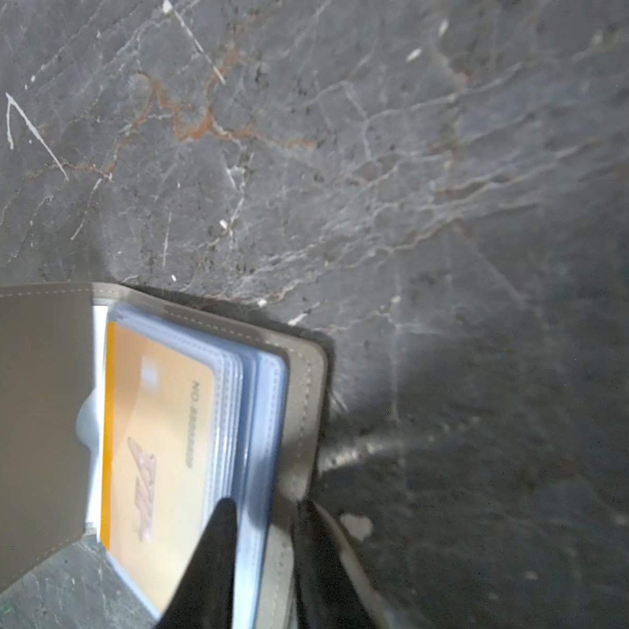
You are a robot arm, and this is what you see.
(1) Should the TCP slide left or right to align with the rounded notch @ column 87, row 430?
Solution: left
(2) How far ahead of the fingertips is the rounded notch @ column 87, row 430, measured along the gripper's pointing direction?
Solution: approx. 4.5 centimeters
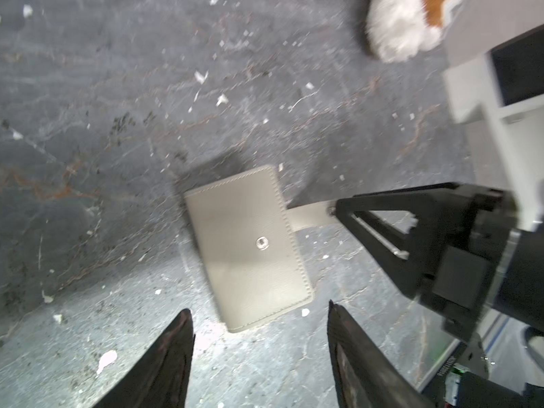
(3) Should the TCP slide left or right to align with the card holder @ column 247, row 246?
Solution: left
(4) How far ahead of the fingertips is the card holder @ column 247, row 246, measured along the gripper's pointing direction?
Solution: approx. 7.3 centimeters
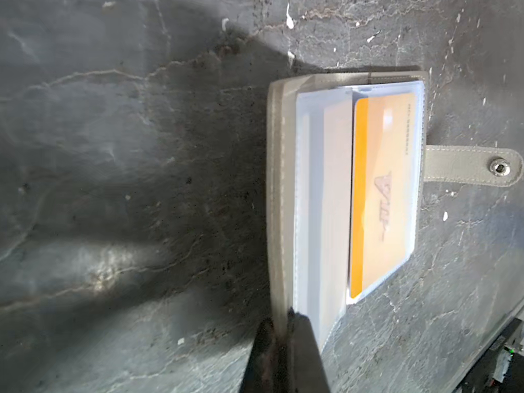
(5) Should the TCP slide left or right to align with the gold-orange credit card @ column 382, row 194?
Solution: right
(6) How far ahead of the fingertips is the gold-orange credit card @ column 382, row 194, measured along the gripper's pointing direction?
Solution: approx. 7.4 centimeters
